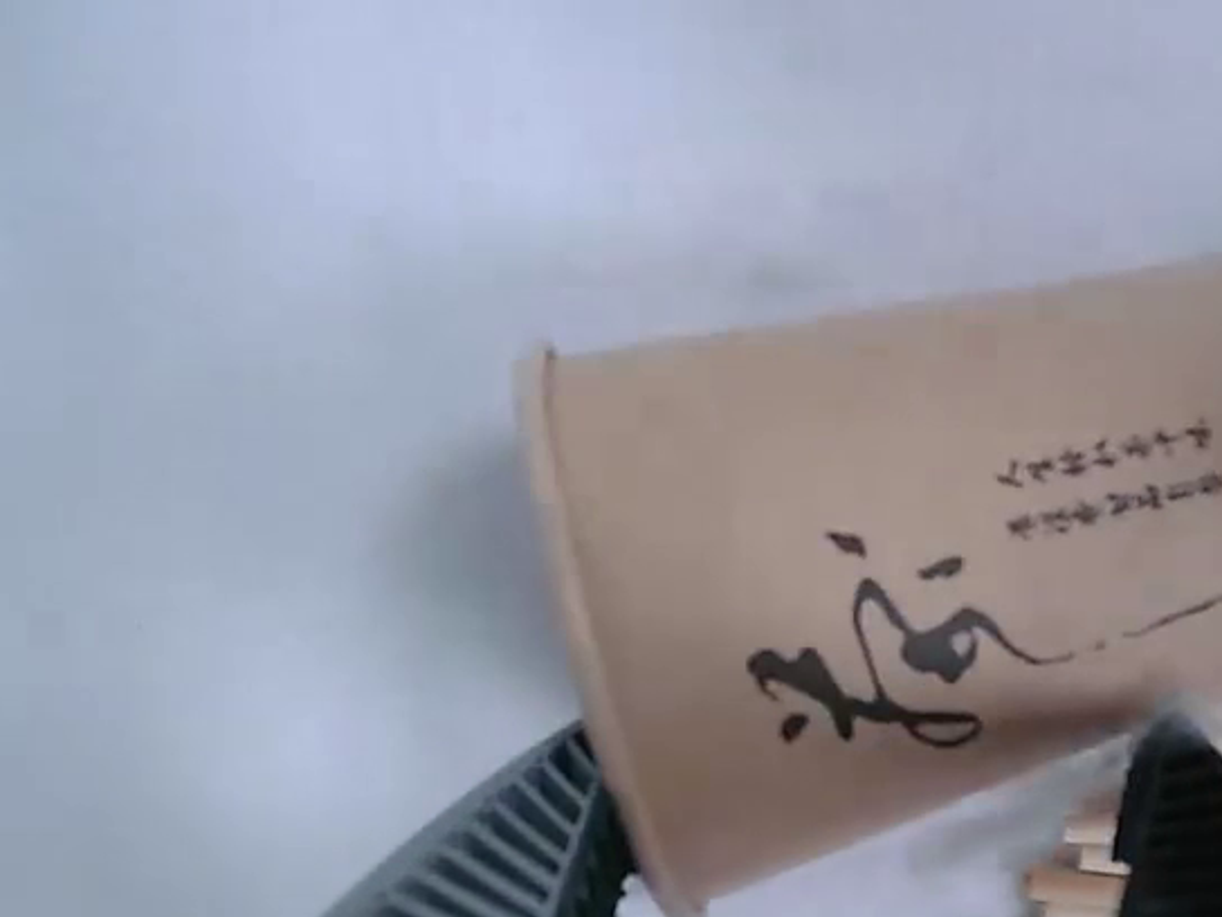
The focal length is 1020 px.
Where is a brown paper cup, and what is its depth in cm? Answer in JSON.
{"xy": [886, 556], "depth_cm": 10.2}
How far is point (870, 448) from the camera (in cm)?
10.4
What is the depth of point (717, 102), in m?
0.137
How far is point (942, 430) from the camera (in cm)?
10.6
